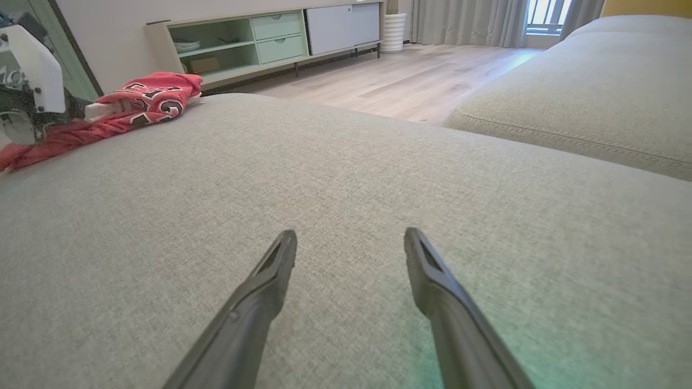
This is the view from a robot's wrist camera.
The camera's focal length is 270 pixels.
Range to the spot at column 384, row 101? About 160.1 centimetres.
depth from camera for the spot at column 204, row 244 About 14.0 centimetres.
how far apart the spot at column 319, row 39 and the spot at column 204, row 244 About 249.5 centimetres.
